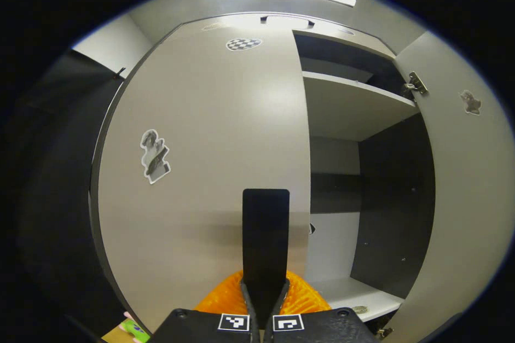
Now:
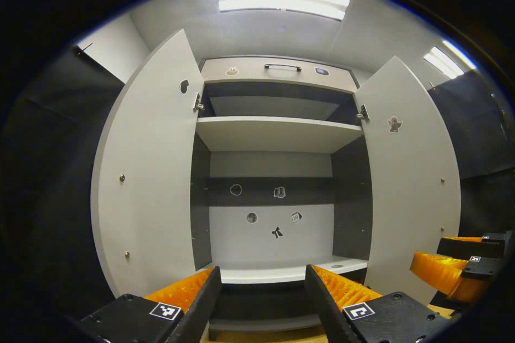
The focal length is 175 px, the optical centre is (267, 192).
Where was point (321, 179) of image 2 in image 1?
[343, 177]
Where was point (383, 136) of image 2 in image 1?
[455, 117]
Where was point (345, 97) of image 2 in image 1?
[381, 64]
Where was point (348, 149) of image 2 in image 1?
[389, 135]
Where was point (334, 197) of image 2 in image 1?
[360, 203]
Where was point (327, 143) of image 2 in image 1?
[360, 122]
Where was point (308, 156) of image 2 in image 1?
[327, 143]
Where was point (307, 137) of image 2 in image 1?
[330, 111]
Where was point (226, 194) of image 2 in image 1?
hidden
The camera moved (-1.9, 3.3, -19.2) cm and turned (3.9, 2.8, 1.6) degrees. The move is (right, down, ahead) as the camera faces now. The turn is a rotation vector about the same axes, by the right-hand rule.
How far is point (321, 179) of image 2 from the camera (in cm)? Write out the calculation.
In image 1: (343, 177)
Lens distortion: too large to triangulate
Depth ≈ 66.1 cm
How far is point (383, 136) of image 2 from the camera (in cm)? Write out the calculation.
In image 1: (455, 117)
Lens distortion: too large to triangulate
Depth ≈ 32.1 cm
